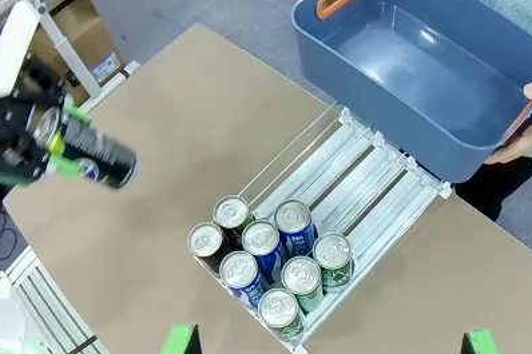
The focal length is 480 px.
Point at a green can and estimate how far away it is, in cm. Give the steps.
Location: (333, 254)
Endpoints: (319, 266), (351, 256)
Apparent size = √((351 - 319)² + (266 - 256)²) = 34 px
Real size ≈ 4.4 cm
Depth = focal length · real size / apparent size = 480 · 4.4 / 34 = 62.1 cm
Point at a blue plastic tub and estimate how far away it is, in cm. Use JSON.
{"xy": [413, 54], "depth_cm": 65.3}
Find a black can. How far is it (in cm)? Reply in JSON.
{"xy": [104, 160], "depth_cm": 47.1}
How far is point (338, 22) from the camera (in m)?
0.647
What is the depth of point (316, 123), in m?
0.888
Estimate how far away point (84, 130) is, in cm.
45.5
